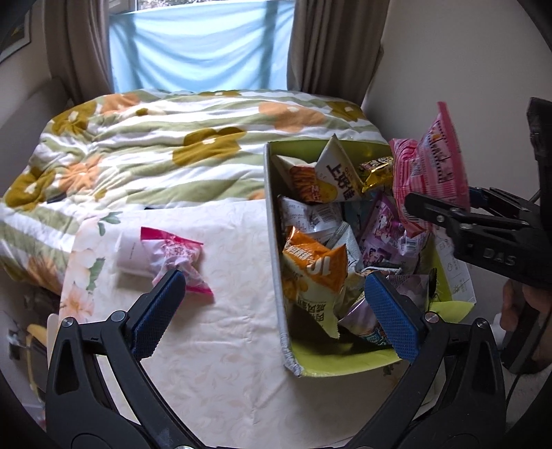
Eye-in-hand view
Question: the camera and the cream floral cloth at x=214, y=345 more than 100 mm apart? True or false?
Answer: true

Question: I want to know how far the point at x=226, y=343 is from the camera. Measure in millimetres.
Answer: 241 mm

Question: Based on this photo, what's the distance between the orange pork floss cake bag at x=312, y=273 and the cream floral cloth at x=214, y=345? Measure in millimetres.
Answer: 177 mm

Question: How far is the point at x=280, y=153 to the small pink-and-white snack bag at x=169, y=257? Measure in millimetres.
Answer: 216 mm

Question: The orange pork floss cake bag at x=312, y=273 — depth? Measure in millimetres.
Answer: 188 mm

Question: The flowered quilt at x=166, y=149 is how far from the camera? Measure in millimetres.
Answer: 717 mm

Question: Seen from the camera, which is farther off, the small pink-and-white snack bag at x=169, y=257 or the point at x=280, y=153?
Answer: the point at x=280, y=153

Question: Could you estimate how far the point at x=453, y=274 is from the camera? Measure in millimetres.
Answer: 204 mm

